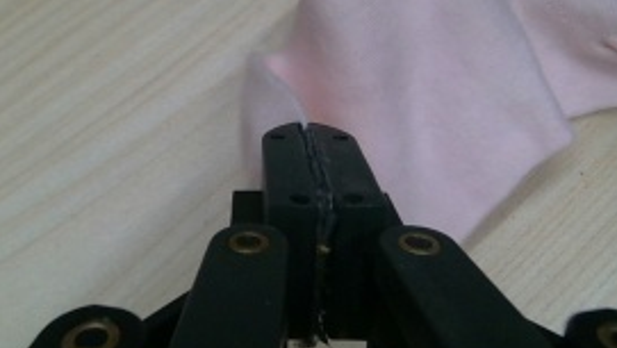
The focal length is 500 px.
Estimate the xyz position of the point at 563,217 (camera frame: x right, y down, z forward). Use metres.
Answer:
(0.074, 0.012, 0.152)

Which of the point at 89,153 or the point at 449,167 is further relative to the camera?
the point at 89,153

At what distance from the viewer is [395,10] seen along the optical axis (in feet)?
0.40

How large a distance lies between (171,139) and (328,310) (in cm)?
8.9

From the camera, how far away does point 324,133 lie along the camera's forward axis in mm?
108

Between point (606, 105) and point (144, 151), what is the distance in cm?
14.3

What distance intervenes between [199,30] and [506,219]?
0.11 meters

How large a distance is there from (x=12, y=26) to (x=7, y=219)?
0.07 metres

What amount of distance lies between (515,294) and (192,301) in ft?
0.36

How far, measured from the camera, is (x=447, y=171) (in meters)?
0.13

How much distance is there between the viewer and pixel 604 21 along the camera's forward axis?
0.13 meters

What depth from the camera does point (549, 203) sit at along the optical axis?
15.3 centimetres

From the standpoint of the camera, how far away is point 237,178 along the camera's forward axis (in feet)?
0.49

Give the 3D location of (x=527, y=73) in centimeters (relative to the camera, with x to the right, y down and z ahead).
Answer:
(5.4, -2.5, 12.7)

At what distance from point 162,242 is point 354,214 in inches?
3.20

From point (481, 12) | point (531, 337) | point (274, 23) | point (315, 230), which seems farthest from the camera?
point (274, 23)

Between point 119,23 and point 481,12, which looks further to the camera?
point 119,23

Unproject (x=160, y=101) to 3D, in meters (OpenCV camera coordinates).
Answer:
(-0.048, -0.024, 0.156)

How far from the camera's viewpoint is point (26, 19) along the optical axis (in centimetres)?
16.3

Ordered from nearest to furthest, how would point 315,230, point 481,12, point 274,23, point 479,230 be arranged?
1. point 315,230
2. point 481,12
3. point 479,230
4. point 274,23

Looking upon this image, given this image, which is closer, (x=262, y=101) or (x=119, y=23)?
(x=262, y=101)

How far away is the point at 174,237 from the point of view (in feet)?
0.47

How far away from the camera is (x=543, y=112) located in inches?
5.04
